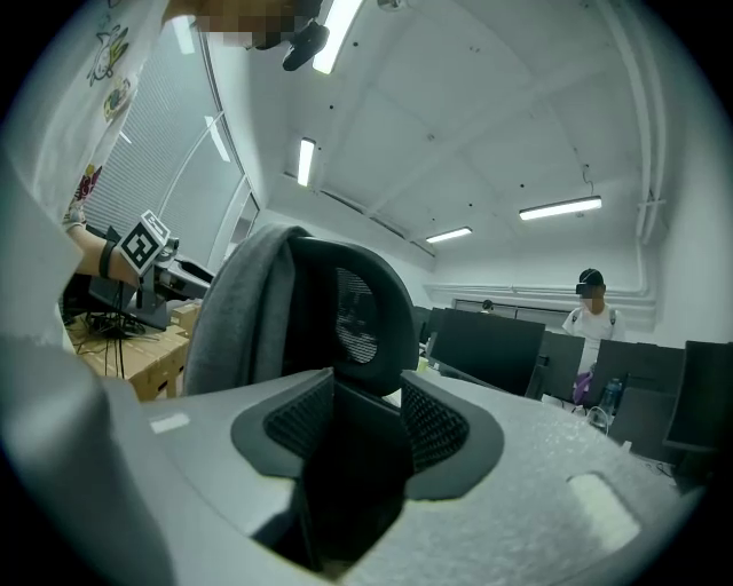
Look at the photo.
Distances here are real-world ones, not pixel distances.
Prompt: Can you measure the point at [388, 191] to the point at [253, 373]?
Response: Best guess: 3.56 metres.

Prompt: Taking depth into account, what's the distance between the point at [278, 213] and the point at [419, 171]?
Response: Estimated: 2.89 metres.

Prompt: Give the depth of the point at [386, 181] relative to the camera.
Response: 2.90 metres or so.

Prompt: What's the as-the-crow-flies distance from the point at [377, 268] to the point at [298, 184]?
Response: approx 4.34 metres

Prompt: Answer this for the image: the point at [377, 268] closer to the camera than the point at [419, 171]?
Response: yep

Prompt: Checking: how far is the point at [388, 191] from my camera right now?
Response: Close to 3.07 metres.

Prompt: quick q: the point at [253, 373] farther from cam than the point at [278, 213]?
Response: nope

